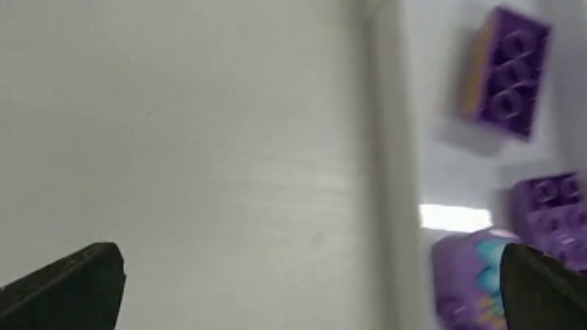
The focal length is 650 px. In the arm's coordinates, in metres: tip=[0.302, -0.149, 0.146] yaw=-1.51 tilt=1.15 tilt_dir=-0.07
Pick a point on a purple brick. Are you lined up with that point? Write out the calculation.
Purple brick: pixel (500, 99)
Spot straight below the gripper: (242, 300)
Gap right in the image ≈ 0.117 m
Gap up in the image ≈ 0.095 m
Image right, in the arm's axes = (cos(yaw), sin(yaw)) = (cos(-1.51), sin(-1.51)) = (0.061, -0.998)
Image up, in the arm's axes = (-sin(yaw), cos(yaw)) = (0.998, 0.061)
Move = gap right × image right + gap up × image up = 0.117 × (0.061, -0.998) + 0.095 × (0.998, 0.061) = (0.102, -0.111) m
Target = tip + move = (0.302, -0.149) + (0.102, -0.111) = (0.404, -0.260) m
Length of the move = √(0.102² + (-0.111)²) = 0.151 m
Lined up (within 0.02 m)? 0.151 ≥ 0.02, so no
